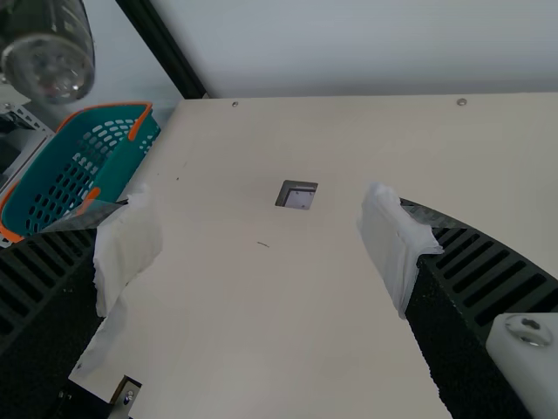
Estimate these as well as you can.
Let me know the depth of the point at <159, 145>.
It's about 75.4 cm away.

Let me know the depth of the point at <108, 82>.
It's about 94.8 cm away.

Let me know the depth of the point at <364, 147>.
It's about 55.8 cm away.

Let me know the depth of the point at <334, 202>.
It's about 52.5 cm away.

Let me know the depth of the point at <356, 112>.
It's about 60.5 cm away.

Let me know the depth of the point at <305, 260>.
It's about 49.2 cm away.

